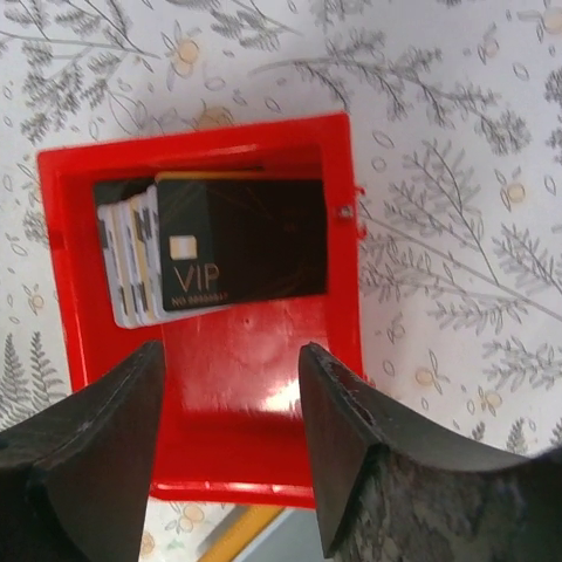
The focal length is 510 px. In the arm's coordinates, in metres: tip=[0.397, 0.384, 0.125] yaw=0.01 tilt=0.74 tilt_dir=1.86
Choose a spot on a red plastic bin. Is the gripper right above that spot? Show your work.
Red plastic bin: pixel (230, 447)
Where the gripper would land: (276, 298)
Gap right in the picture ≈ -0.029 m
Gap up in the picture ≈ -0.087 m
Picture right, in the arm's axes = (cos(yaw), sin(yaw)) = (cos(0.01), sin(0.01)) = (1.000, 0.010)
Picture up, in the arm's axes = (-sin(yaw), cos(yaw)) = (-0.010, 1.000)
Move = gap right × picture right + gap up × picture up = -0.029 × (1.000, 0.010) + (-0.087) × (-0.010, 1.000) = (-0.028, -0.087) m
Target = tip + move = (0.397, 0.384) + (-0.028, -0.087) = (0.369, 0.297) m
Length of the move = √((-0.028)² + (-0.087)²) = 0.091 m
Lined up (within 0.02 m)? 0.091 ≥ 0.02, so no
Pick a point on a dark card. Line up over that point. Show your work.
Dark card: pixel (244, 237)
Where the gripper would land: (276, 298)
Gap right in the picture ≈ -0.013 m
Gap up in the picture ≈ 0.028 m
Picture right, in the arm's axes = (cos(yaw), sin(yaw)) = (cos(0.01), sin(0.01)) = (1.000, 0.010)
Picture up, in the arm's axes = (-sin(yaw), cos(yaw)) = (-0.010, 1.000)
Move = gap right × picture right + gap up × picture up = -0.013 × (1.000, 0.010) + 0.028 × (-0.010, 1.000) = (-0.013, 0.028) m
Target = tip + move = (0.397, 0.384) + (-0.013, 0.028) = (0.384, 0.412) m
Length of the move = √((-0.013)² + 0.028²) = 0.031 m
Lined up before the move (within 0.02 m)? 0.031 ≥ 0.02, so no
